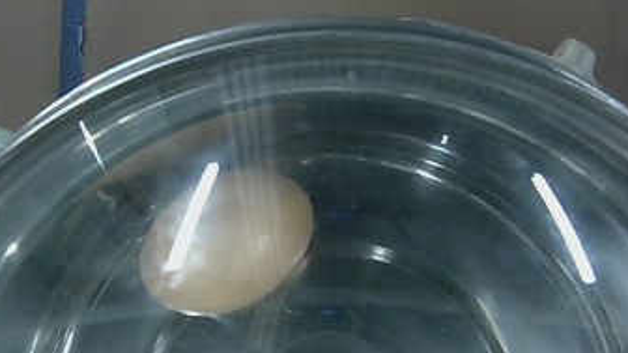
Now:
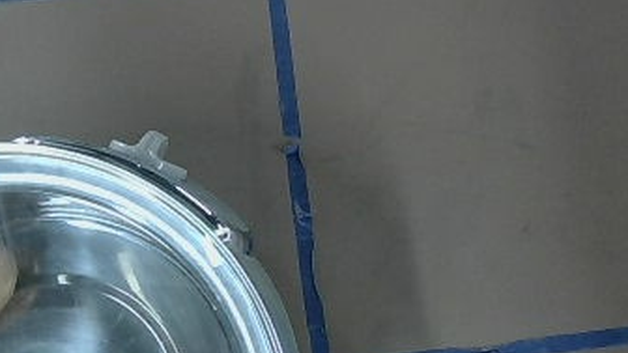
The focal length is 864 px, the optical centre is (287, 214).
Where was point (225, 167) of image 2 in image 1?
hidden
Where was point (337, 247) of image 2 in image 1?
out of view
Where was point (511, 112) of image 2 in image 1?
out of view
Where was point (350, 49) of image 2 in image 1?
out of view
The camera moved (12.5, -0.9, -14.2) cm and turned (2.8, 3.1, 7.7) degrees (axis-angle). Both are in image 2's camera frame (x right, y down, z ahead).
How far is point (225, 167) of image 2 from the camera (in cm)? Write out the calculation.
In image 1: hidden, so can't triangulate
Estimated depth ≈ 48.8 cm
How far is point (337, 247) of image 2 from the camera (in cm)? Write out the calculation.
In image 1: out of view, so can't triangulate
Estimated depth ≈ 48.4 cm
